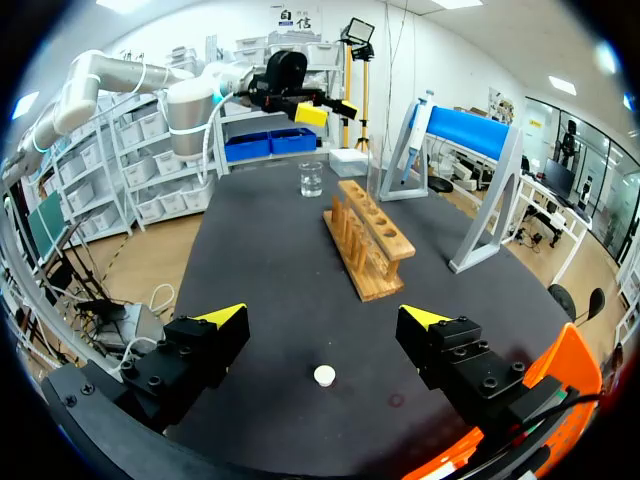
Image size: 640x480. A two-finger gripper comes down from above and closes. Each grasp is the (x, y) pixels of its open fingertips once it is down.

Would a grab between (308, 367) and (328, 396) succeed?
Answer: Yes

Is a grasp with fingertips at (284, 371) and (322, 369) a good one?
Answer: No

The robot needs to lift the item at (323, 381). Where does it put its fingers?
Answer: [[305, 379], [344, 377]]

